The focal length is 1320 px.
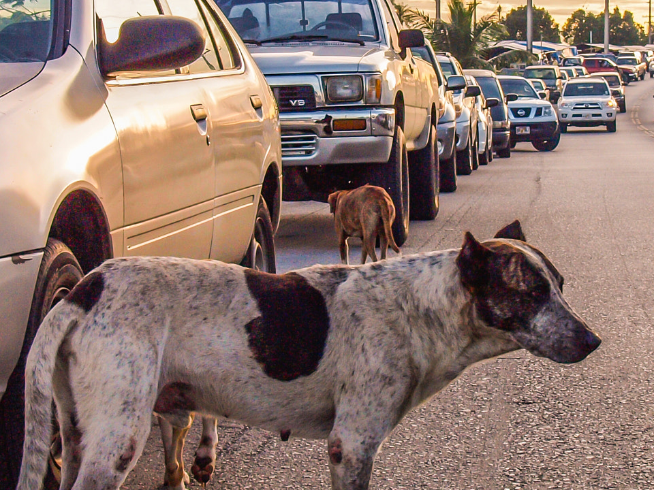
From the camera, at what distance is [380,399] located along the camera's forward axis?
3.46 metres

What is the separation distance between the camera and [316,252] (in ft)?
35.2

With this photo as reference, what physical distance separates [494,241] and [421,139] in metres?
9.41

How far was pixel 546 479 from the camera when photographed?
448 centimetres

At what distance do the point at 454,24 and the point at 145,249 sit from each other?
163 ft

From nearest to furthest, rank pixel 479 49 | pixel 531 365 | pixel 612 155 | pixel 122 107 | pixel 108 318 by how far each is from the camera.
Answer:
pixel 108 318 → pixel 122 107 → pixel 531 365 → pixel 612 155 → pixel 479 49

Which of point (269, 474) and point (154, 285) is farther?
point (269, 474)

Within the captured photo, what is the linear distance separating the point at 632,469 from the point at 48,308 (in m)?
2.05

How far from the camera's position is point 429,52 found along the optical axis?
16531mm

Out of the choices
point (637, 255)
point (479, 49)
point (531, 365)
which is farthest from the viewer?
point (479, 49)

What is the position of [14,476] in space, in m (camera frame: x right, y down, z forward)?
(-0.92, 0.68, 4.01)

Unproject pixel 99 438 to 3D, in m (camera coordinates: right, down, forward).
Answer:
(-0.55, 0.47, 3.29)

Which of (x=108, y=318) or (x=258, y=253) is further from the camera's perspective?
(x=258, y=253)

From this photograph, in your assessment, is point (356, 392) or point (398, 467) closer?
point (356, 392)

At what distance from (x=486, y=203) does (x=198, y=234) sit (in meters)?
10.3

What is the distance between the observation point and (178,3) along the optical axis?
238 inches

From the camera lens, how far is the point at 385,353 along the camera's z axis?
3.49 meters

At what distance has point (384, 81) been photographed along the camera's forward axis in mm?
10696

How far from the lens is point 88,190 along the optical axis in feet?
13.7

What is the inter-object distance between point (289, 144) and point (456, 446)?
6.10 m

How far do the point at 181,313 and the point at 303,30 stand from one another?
340 inches

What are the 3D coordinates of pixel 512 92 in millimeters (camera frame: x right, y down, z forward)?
(4997, -4093, 35254)

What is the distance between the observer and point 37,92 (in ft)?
13.7
